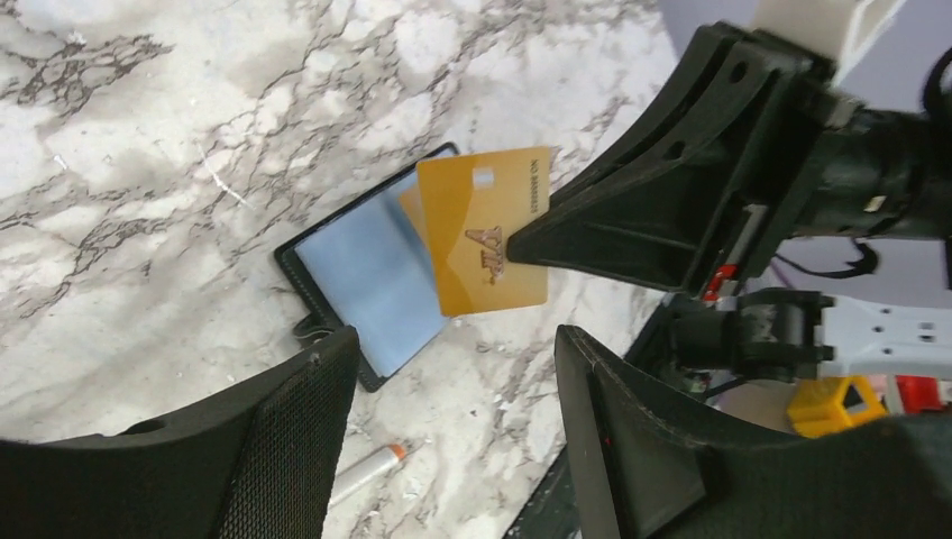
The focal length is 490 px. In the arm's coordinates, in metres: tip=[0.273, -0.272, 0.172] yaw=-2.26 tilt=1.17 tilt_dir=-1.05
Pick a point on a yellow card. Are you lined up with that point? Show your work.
Yellow card: at (484, 190)
Where the gripper would land, going straight down: (280, 344)
Error right in the picture ≈ 0.038 m
Error up in the picture ≈ 0.062 m
Picture right, in the arm's axes = (cos(yaw), sin(yaw)) = (cos(-2.26), sin(-2.26)) = (-0.636, -0.772)
Picture up, in the arm's axes = (-sin(yaw), cos(yaw)) = (0.772, -0.636)
Move = error right × picture right + error up × picture up = 0.038 × (-0.636, -0.772) + 0.062 × (0.772, -0.636) = (0.024, -0.069) m
Goal = tip + move = (0.273, -0.272) + (0.024, -0.069) = (0.297, -0.341) m
Length of the move = √(0.024² + (-0.069)²) = 0.073 m
Lined up (within 0.02 m)? 0.073 ≥ 0.02, so no
